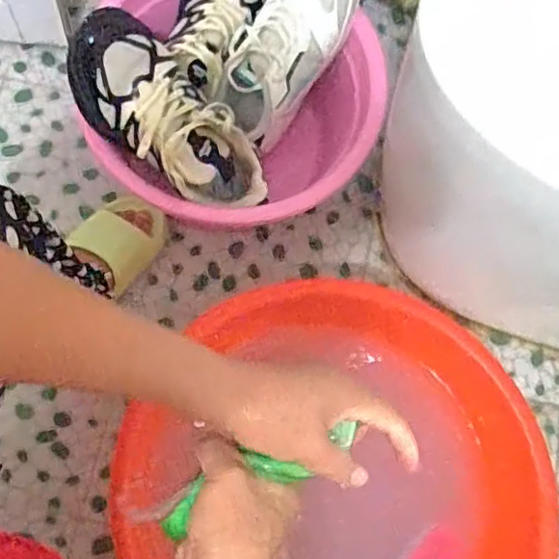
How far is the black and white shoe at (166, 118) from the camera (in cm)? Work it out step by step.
Opposite edges: (97, 8), (219, 204)
True span parallel to the image plane ≈ 26.9 cm
Apparent span = sqrt((219 - 97)^2 + (204 - 8)^2) = 231 px
Focal length ≈ 610 px
Distance from the camera = focal length * true span / apparent span = 610 * 26.9 / 231 = 71.0 cm
